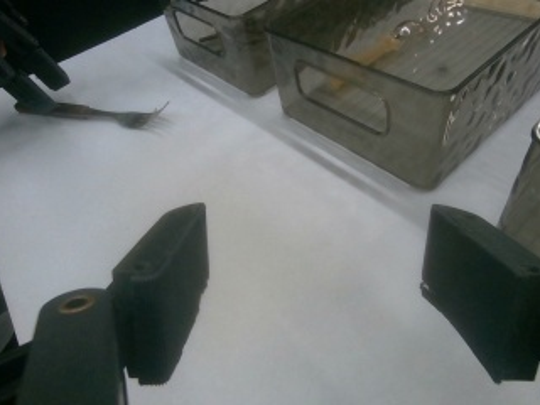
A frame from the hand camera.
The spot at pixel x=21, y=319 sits 23 cm from the camera.
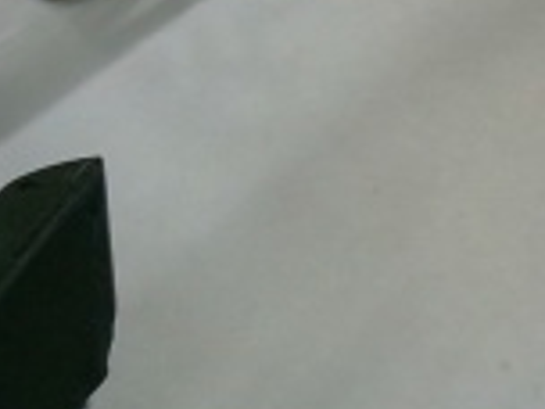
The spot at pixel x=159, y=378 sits 19 cm from the camera.
